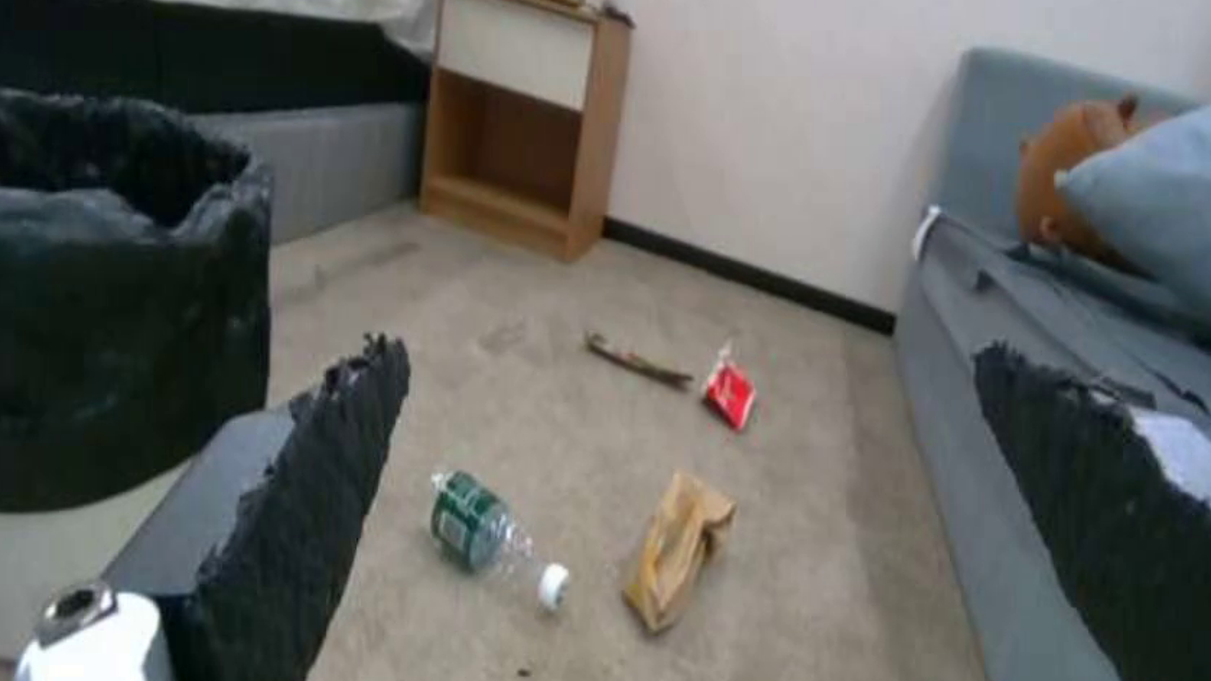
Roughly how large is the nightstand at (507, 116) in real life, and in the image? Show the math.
Real size ≈ 46.9 cm
Edge pixels: (430, 105), (616, 132)
Size in pixels = √((616 - 430)² + (132 - 105)²) = 188 px
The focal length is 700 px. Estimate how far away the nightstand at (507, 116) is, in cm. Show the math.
Depth = focal length · real size / size in pixels = 700 · 46.9 / 188 = 174.6 cm
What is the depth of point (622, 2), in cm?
189.2
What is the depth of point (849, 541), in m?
0.98
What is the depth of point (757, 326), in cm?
166.8
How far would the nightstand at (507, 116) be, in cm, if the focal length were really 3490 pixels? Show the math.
Depth = focal length · real size / size in pixels = 3490 · 46.9 / 188 = 870.6 cm
